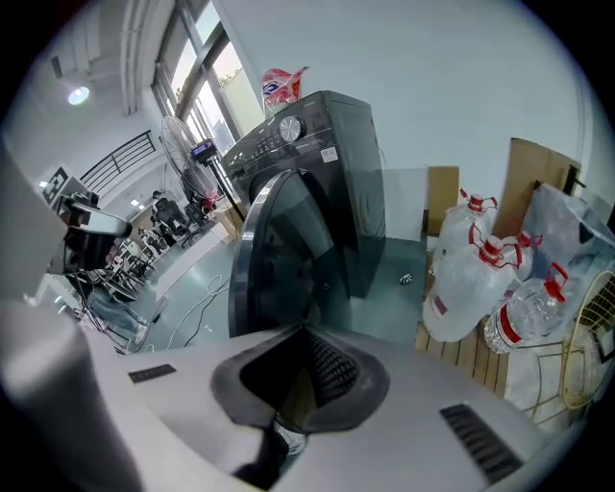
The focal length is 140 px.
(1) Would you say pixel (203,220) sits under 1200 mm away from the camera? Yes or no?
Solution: no
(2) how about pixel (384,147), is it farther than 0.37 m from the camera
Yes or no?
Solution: yes
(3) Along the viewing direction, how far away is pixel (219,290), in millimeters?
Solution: Seen from the camera, pixel (219,290) lies at a depth of 1201 mm.
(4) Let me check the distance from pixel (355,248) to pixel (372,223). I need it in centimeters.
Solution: The 3D distance between pixel (355,248) and pixel (372,223) comes to 19 cm.
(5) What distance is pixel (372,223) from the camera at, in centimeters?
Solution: In this image, the depth of pixel (372,223) is roughly 60 cm.
